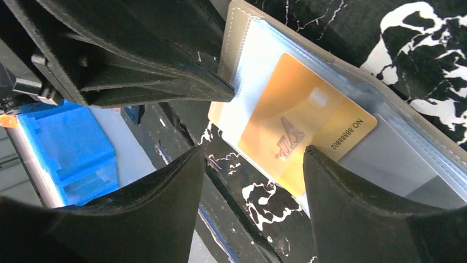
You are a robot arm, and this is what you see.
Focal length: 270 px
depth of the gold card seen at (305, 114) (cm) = 14.1
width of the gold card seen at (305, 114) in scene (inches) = 2.1
